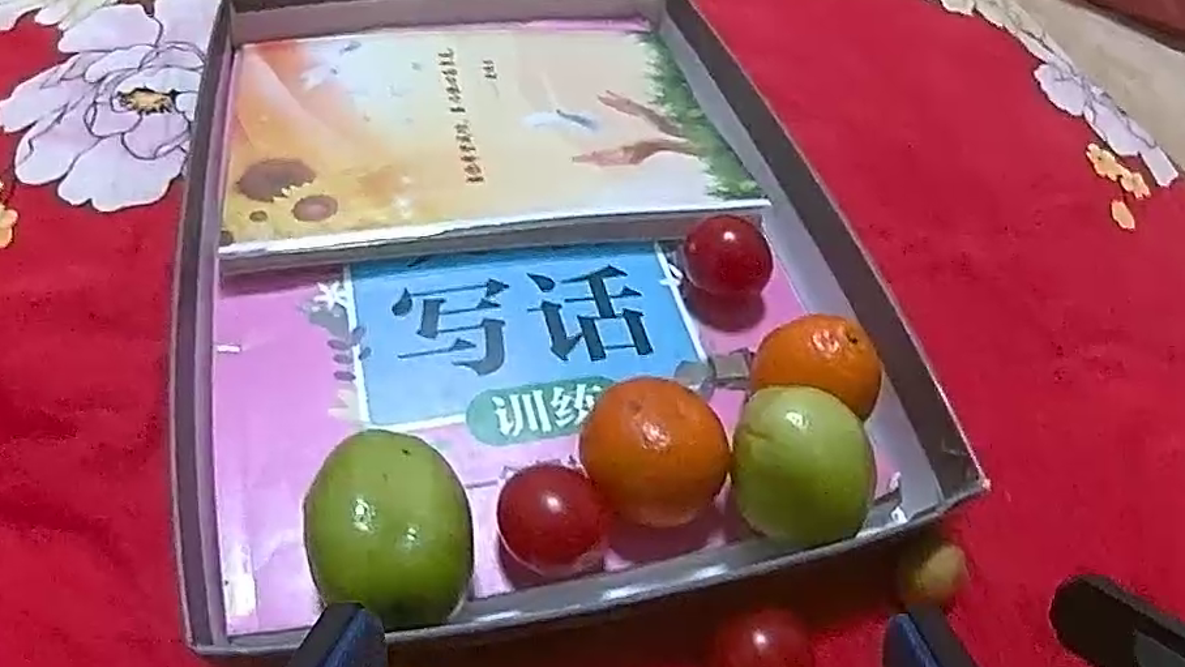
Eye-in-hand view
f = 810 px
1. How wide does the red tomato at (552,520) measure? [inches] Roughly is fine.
1
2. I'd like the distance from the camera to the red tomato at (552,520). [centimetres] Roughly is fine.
20
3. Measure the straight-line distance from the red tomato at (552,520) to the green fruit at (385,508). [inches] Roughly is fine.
2
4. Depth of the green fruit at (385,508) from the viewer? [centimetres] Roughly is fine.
18
